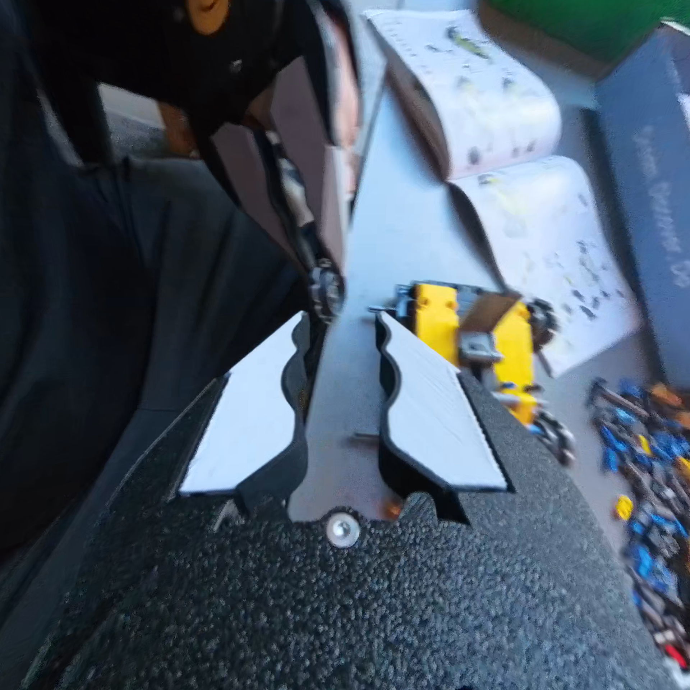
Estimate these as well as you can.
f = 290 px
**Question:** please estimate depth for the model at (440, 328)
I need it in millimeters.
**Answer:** 175 millimeters

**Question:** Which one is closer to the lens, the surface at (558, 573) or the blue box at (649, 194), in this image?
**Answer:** the surface at (558, 573)

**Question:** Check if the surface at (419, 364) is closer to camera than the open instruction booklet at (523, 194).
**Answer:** yes

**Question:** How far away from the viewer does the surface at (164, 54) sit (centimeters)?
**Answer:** 15.7 centimeters

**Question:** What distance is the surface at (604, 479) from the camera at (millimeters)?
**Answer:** 214 millimeters

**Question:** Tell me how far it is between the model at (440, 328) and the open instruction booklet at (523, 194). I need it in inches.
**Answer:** 6.5 inches

